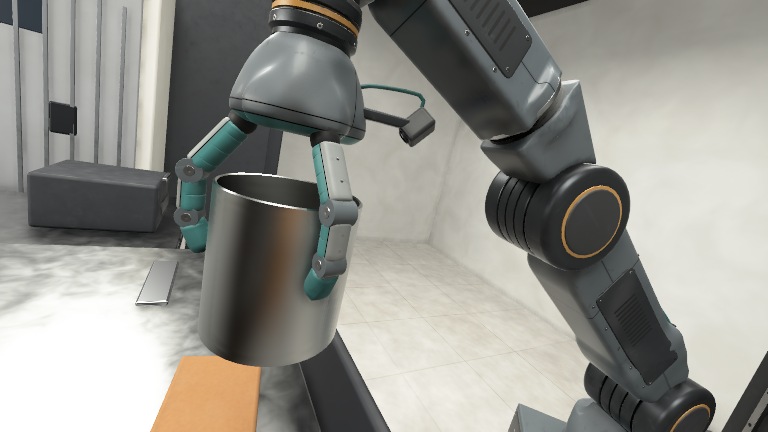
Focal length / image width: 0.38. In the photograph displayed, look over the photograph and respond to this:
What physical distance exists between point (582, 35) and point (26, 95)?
4217mm

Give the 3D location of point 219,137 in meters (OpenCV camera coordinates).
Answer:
(-0.112, -0.053, 0.209)

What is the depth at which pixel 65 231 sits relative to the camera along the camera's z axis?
3.999 feet

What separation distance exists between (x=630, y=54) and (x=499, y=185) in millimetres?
3457

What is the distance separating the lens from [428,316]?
2.723m

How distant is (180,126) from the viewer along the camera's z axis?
210.3 cm

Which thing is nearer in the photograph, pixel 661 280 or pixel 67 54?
pixel 67 54

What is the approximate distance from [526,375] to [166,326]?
2.360 metres

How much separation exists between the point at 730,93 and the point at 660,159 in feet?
1.821

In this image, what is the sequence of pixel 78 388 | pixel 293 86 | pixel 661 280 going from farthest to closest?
pixel 661 280 → pixel 78 388 → pixel 293 86

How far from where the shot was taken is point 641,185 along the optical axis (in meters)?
2.562

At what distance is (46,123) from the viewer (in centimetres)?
145.6

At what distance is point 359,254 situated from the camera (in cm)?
382.2

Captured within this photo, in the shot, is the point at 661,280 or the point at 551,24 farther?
the point at 551,24

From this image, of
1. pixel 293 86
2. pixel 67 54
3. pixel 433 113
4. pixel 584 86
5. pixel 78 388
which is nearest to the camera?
pixel 293 86

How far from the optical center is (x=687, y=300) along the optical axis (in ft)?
7.400

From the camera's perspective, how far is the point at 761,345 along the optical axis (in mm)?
1942

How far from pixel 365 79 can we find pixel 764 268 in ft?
12.365

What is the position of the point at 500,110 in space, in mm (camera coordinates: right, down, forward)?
(92, -83, 241)

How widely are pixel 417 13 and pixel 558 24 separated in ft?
13.581

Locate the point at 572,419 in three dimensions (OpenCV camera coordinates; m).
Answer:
(0.317, 0.342, 0.516)

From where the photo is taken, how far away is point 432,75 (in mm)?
250

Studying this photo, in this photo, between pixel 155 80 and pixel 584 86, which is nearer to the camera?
pixel 155 80
